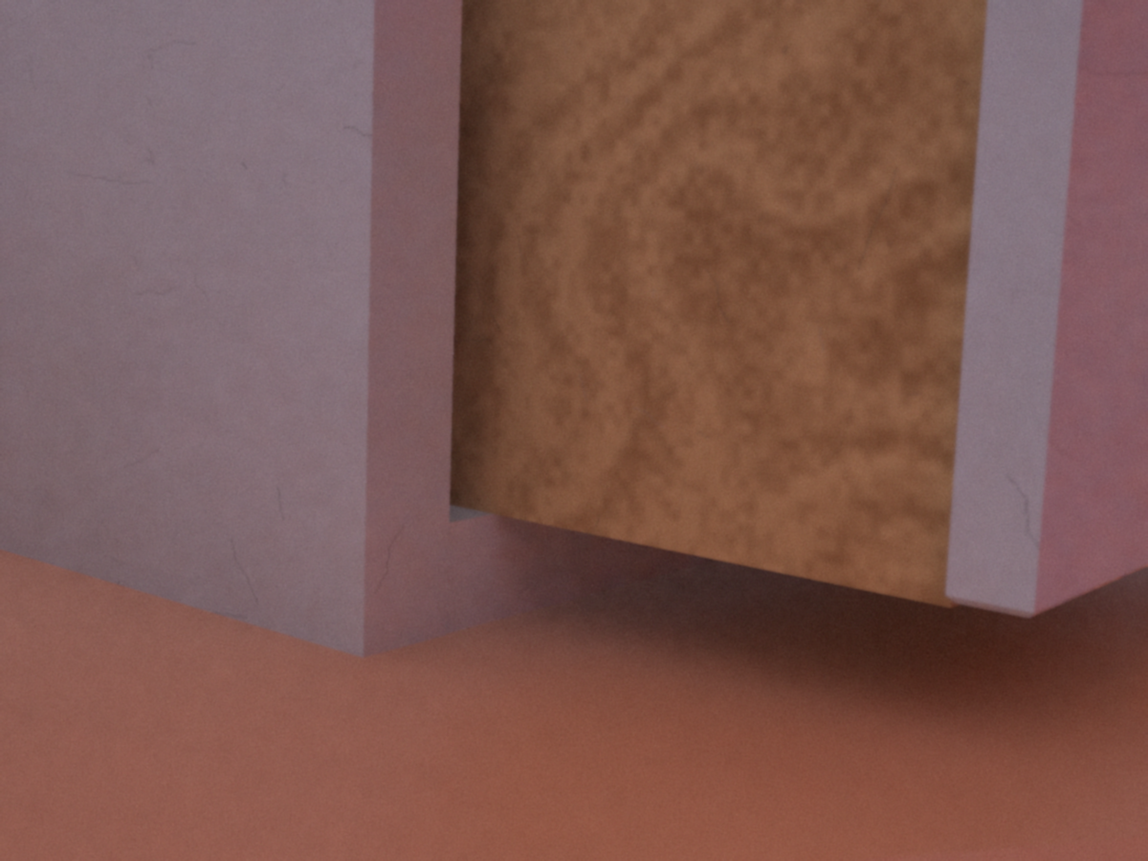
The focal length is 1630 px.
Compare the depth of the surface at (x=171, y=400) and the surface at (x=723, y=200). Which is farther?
The surface at (x=171, y=400).
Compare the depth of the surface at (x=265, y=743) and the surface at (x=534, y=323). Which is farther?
The surface at (x=534, y=323).
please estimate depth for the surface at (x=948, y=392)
0.208 meters.
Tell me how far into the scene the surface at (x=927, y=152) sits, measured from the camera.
0.207 meters.
